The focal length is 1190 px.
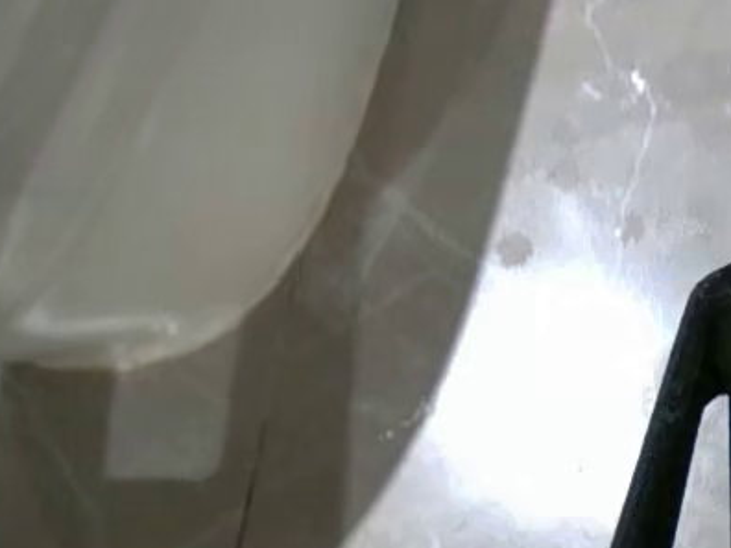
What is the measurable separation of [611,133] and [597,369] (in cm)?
13.2

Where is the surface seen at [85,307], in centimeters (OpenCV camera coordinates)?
(-12.6, 1.7, 60.3)

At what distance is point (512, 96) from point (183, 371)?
237 millimetres

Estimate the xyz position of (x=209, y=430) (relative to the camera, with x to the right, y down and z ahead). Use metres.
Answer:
(-0.082, 0.087, 0.684)

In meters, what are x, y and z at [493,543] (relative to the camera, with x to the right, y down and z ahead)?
(0.067, 0.143, 0.625)

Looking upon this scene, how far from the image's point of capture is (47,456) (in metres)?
0.707

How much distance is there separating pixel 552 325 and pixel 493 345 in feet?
0.111

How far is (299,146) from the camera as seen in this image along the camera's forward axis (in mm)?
649

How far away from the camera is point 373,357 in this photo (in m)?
0.664

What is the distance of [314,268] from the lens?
684 millimetres

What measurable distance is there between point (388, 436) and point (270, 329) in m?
0.090

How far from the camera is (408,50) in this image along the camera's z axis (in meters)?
0.695

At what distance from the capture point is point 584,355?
0.630 metres

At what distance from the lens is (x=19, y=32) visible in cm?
34.6

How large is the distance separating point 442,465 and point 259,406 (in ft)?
0.351

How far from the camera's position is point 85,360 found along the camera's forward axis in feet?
2.285

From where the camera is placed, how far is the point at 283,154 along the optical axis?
637 mm
